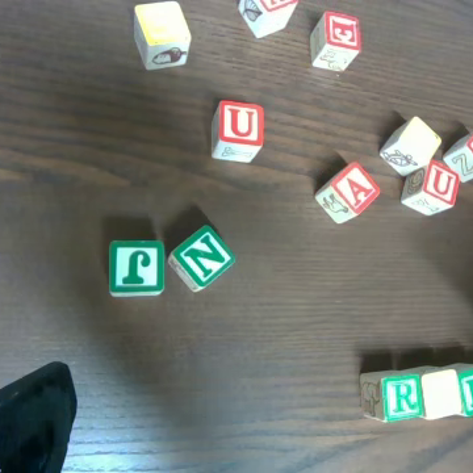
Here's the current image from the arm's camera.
When the red-lettered cube at (x=238, y=129) is moved to the green block at (x=135, y=256), does it go right or left in the photo?
[1] right
[2] left
2
Is the width of the green block at (x=135, y=256) smaller than 2 cm?
[1] Yes
[2] No
2
width of the red-lettered cube at (x=238, y=129) more than 6 cm?
[1] Yes
[2] No
2
Against the red-lettered cube at (x=238, y=129), is the green block at (x=135, y=256) down or up in the picture?
[1] up
[2] down
2
